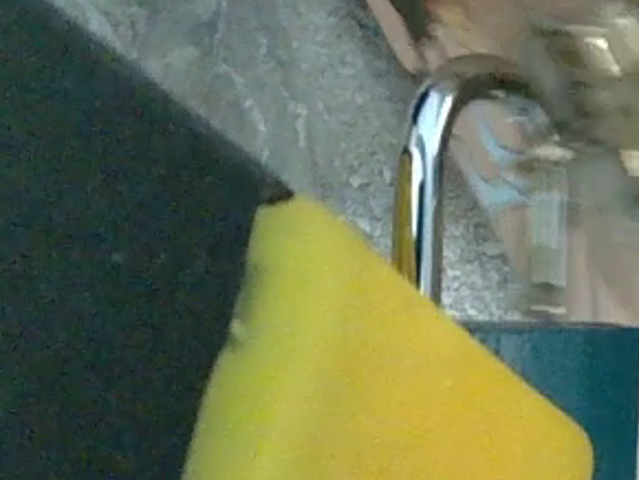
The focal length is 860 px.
- What's the range from the camera to the point at (320, 192) (metres)? Round it.
- 0.17 meters
- Roughly how far is the padlock located at (613, 443) from the point at (217, 313) in the actual scene (metres)? Round it.
- 0.04 meters
- Camera-to-padlock located at (613, 443) range (metres)? Round it.
- 0.07 meters
- Can you tell how far the point at (217, 313) is from the camera (metres)? Round it.
- 0.04 meters
- How far from the point at (190, 16) is the point at (358, 58) (metres)? Round it.
- 0.03 meters
- Calculate the distance from the point at (307, 181) to the point at (624, 390). (Unit: metres) Round it.
- 0.10 meters
- Has the point at (358, 58) got more than 0.09 meters of space between it and the camera?
- Yes
